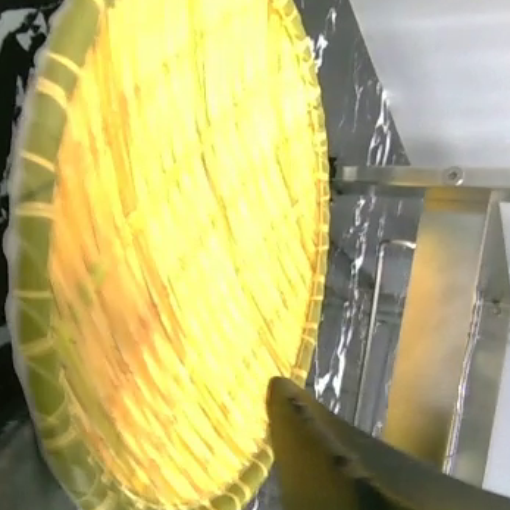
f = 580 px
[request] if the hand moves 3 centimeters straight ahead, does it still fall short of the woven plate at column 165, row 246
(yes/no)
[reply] yes
